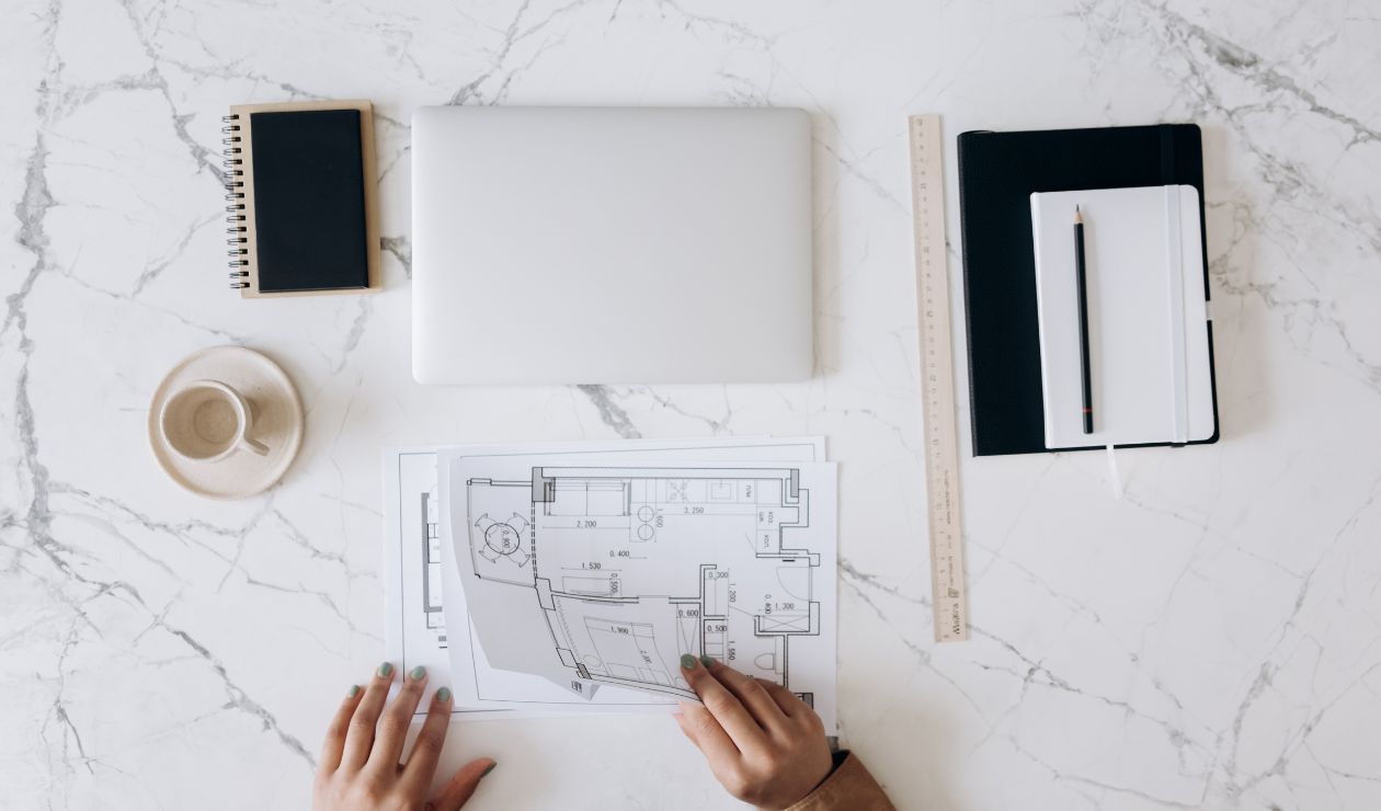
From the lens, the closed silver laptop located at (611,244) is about 689 mm away.
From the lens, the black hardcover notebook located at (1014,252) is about 717 mm away.
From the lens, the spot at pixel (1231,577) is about 737 mm away.
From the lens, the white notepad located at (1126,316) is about 705 mm away.
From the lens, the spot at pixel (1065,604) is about 734 mm away.
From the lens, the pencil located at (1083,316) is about 696 mm away.
